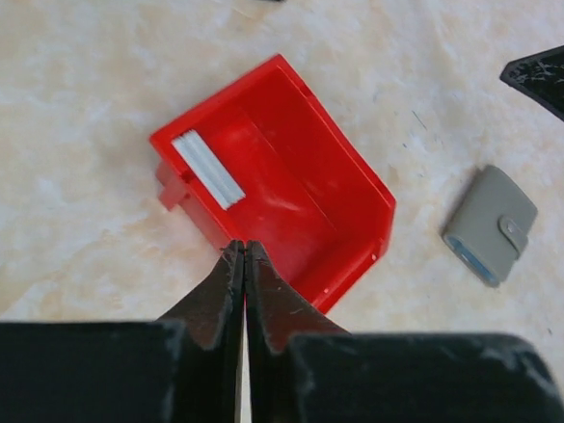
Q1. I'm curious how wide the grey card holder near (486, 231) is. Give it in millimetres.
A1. 79 millimetres.

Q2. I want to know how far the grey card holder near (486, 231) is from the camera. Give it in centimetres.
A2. 40.7 centimetres.

